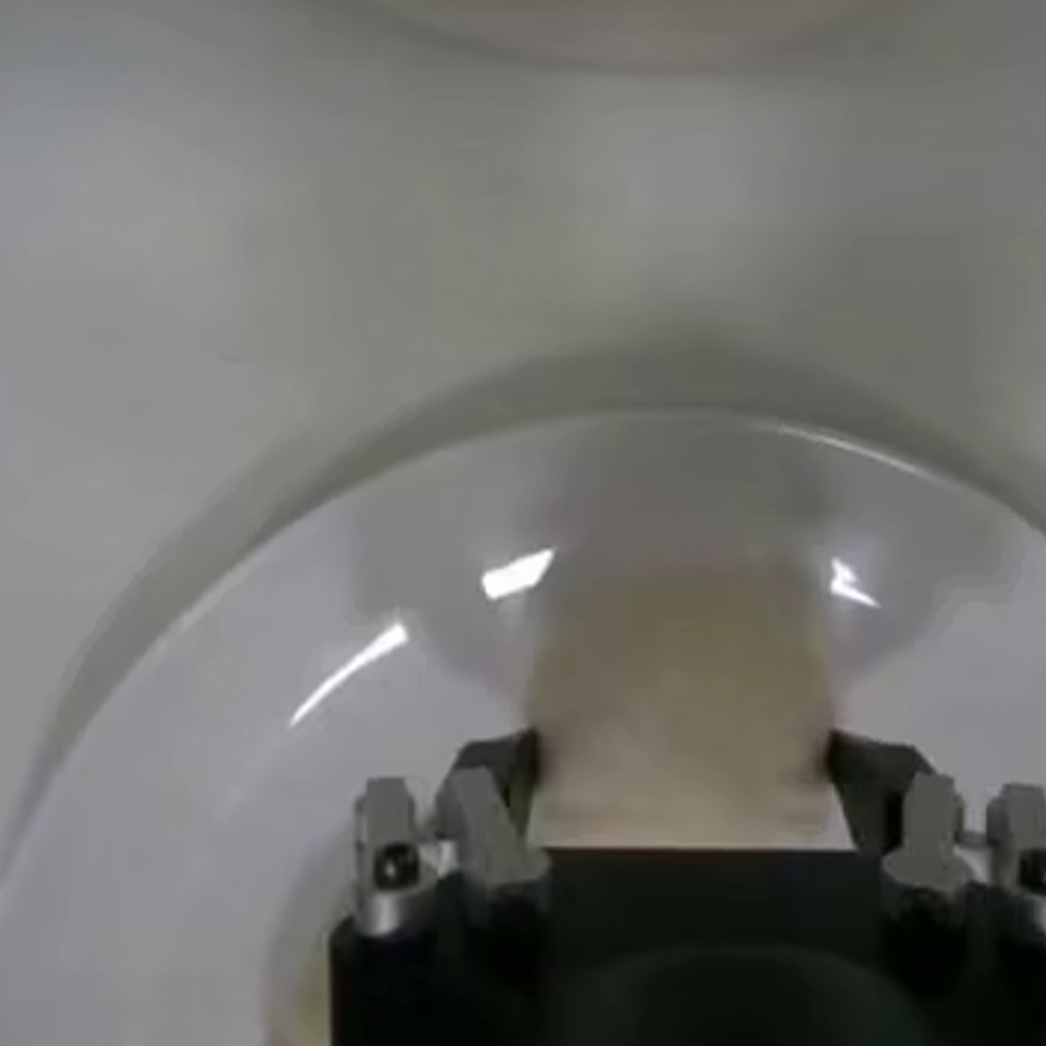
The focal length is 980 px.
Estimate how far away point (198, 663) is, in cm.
22.3
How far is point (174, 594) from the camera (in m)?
0.240
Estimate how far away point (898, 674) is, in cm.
25.1
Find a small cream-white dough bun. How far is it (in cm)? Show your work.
Pixel: (674, 704)
Edges: (525, 698), (832, 698)
Size in the image = 832 - 525 = 307 px
True size ≈ 7.8 cm
Distance from the camera = focal length * true size / size in the image = 980 * 7.8 / 307 = 24.9 cm
